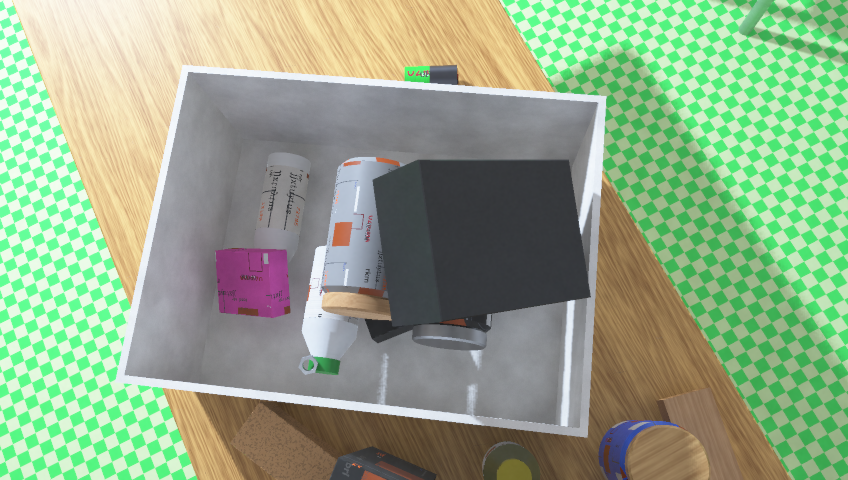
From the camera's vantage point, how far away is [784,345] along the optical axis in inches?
55.07

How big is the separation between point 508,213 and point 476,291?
0.072m

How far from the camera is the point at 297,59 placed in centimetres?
84.9

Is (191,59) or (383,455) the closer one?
(383,455)

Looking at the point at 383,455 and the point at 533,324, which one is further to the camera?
the point at 533,324

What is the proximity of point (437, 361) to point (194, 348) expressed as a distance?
26.0cm

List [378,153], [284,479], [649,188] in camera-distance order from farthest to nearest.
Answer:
[649,188] > [378,153] > [284,479]

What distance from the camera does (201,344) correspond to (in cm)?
75.7

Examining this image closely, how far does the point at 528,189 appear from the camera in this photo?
1.848ft

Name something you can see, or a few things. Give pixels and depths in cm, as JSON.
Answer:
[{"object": "bottle", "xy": [282, 203], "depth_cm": 75.2}]

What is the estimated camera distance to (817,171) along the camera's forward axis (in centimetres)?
148.1

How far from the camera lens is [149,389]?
146.1cm

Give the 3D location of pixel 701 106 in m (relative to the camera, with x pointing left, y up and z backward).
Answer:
(-0.613, 0.295, -1.533)

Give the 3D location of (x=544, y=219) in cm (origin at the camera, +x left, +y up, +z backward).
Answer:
(-9.9, 1.7, -56.8)

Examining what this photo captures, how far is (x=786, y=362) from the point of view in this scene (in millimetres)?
1391

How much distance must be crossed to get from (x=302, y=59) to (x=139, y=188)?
24.8cm

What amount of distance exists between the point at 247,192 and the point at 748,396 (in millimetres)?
1088

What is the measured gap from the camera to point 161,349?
662 mm
